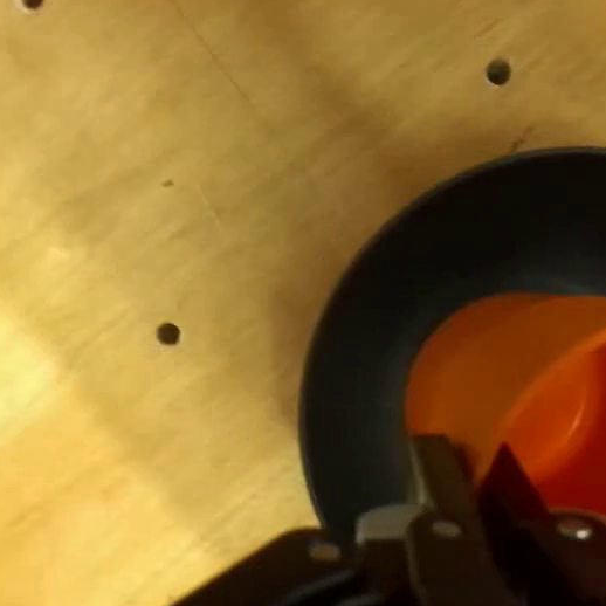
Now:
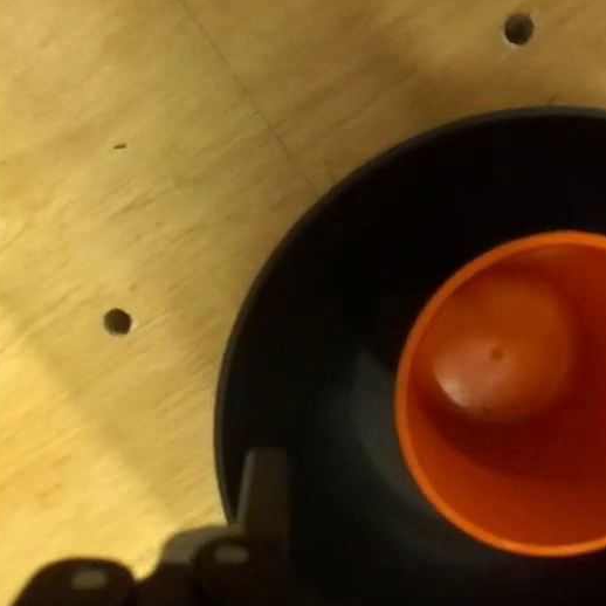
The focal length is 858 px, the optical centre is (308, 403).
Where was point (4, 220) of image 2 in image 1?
[70, 250]
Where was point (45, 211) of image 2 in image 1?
[105, 242]
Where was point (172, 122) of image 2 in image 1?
[212, 162]
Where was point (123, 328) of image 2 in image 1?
[173, 339]
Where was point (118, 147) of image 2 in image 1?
[166, 185]
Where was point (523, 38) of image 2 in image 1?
[503, 79]
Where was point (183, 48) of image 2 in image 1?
[219, 101]
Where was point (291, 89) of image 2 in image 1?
[311, 130]
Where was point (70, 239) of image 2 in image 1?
[127, 264]
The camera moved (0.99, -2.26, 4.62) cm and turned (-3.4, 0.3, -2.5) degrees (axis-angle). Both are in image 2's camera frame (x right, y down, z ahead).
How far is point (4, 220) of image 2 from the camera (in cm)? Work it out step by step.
In image 1: (70, 250)
Lens distortion: small
Corrected for the turn = (70, 250) rotated by (3.4, -0.3, 2.5) degrees = (70, 186)
Parallax in x = 70 − 4 = 66 px
Pixels from centre = 70 − 308 = -238 px
Depth = (focal length × move right − pixels from centre × move ahead) / parallax = (858 × 0.99 − (-238) × 4.62) / 66 = (849.42 − (-1099.56)) / 66 = 1948.98 / 66 = 29.5 cm
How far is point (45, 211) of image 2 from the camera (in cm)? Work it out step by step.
In image 1: (105, 242)
Lens distortion: small
Corrected for the turn = (105, 242) rotated by (3.4, -0.3, 2.5) degrees = (106, 179)
Parallax in x = 106 − 45 = 61 px
Pixels from centre = 106 − 308 = -202 px
Depth = (focal length × move right − pixels from centre × move ahead) / parallax = (858 × 0.99 − (-202) × 4.62) / 61 = (849.42 − (-933.24)) / 61 = 1782.66 / 61 = 29.2 cm
